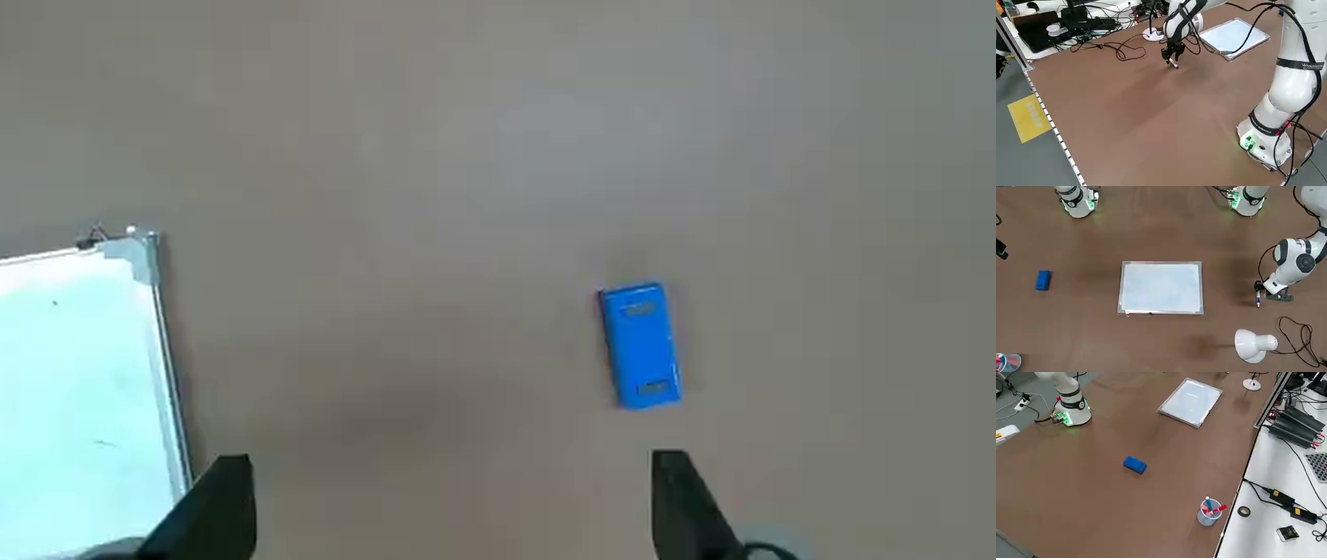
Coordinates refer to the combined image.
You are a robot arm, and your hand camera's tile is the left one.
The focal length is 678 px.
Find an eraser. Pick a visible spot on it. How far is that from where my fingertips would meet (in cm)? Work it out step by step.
Where the fingertips would meet: at (458, 456), depth ≈ 15.6 cm
Eraser: at (640, 344), depth ≈ 60.2 cm
Ahead = object depth − fingertip depth = 60.2 − 15.6 = 44.6 cm
Right of the fingertips ≈ 13.8 cm
Down from the fingertips ≈ 5.7 cm
Straight-line distance = √(ahead² + right² + down²) = √(44.6² + 13.8² + 5.7²) = 47.0 cm
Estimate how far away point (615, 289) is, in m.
0.631
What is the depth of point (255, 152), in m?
0.625
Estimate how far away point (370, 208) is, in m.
0.628
